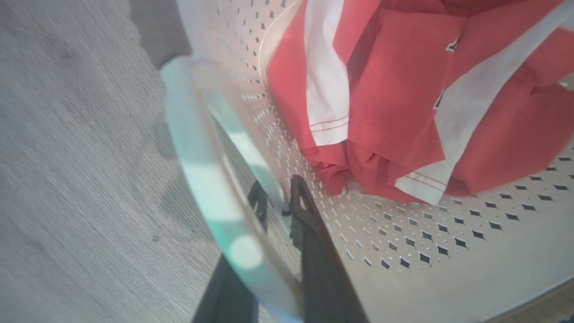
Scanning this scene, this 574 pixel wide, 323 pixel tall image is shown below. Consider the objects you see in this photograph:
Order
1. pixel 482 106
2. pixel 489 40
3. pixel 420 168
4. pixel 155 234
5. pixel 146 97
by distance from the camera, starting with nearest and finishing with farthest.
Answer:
pixel 489 40 < pixel 482 106 < pixel 420 168 < pixel 146 97 < pixel 155 234

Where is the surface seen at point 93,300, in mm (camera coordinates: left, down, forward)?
(298, 225, 323)

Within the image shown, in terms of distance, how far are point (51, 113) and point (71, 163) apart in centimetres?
6.6

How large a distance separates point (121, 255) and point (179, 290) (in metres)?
0.100

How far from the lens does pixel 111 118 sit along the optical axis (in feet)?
0.877

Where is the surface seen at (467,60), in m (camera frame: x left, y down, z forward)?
(-0.099, -0.052, 0.116)

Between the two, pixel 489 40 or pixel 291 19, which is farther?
pixel 291 19

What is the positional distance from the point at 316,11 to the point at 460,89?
0.097 meters

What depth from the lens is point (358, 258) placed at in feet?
0.501

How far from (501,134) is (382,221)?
100mm

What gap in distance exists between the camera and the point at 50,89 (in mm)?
250

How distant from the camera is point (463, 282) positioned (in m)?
0.122

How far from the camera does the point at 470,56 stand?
0.115 m

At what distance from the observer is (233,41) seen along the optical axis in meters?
0.135

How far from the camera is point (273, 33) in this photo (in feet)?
0.528

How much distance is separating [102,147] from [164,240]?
150mm

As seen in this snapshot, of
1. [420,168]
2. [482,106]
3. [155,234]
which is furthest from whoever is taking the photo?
[155,234]

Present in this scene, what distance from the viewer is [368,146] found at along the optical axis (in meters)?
0.152

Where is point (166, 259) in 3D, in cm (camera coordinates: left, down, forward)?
(17.6, 15.4, 31.9)

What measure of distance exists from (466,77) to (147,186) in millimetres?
347

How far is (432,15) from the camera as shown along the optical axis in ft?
0.372

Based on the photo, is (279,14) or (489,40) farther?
(279,14)

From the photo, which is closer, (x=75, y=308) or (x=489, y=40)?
(x=489, y=40)
